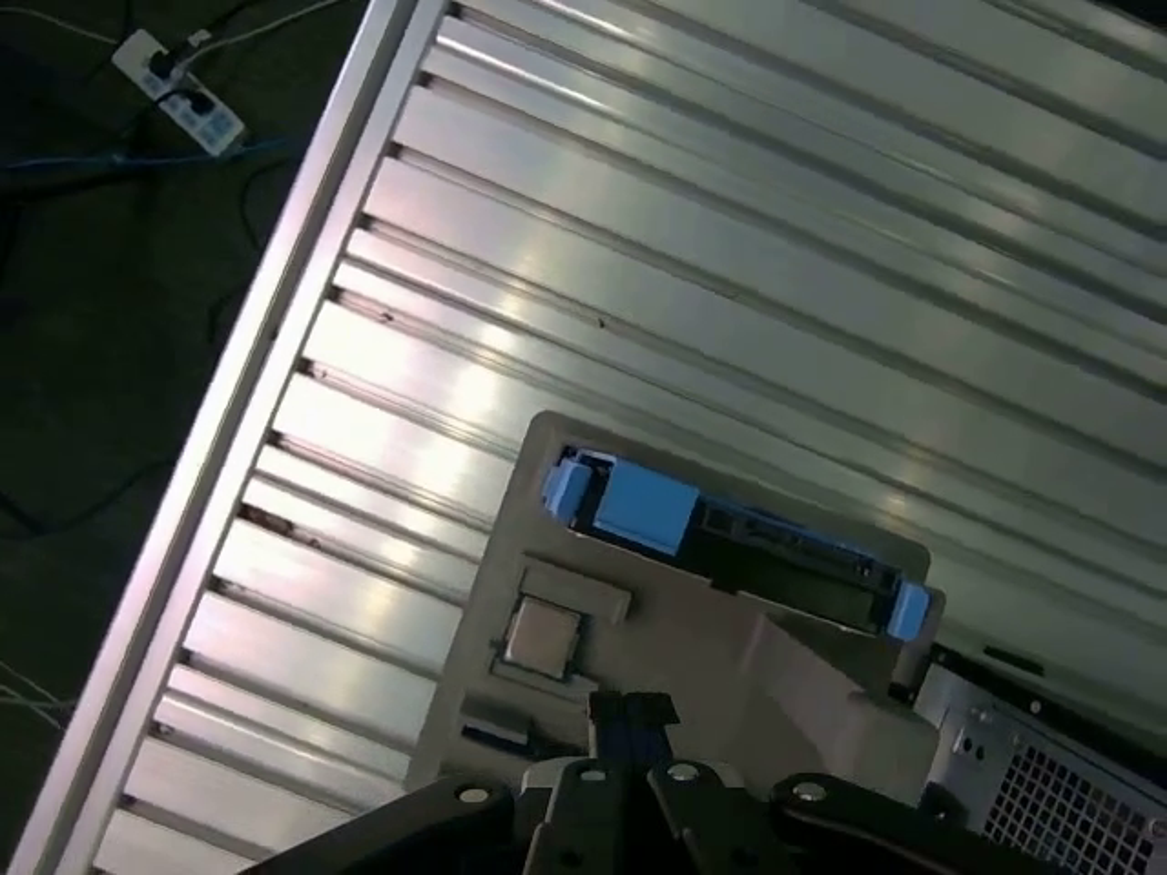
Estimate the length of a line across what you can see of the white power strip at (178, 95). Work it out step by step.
Real span ≈ 7.4 cm
Endpoints: (164, 111), (195, 78)
Span in the image = √((195 - 164)² + (111 - 78)²) = 45 px
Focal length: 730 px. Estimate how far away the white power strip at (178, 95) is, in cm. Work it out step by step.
Distance = focal length × real span / span in the image = 730 × 7.4 / 45 = 120.0 cm
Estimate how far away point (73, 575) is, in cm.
119.1
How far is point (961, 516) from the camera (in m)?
0.376
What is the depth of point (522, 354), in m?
0.370
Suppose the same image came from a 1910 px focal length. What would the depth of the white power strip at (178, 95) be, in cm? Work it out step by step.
Distance = focal length × real span / span in the image = 1910 × 7.4 / 45 = 314.1 cm
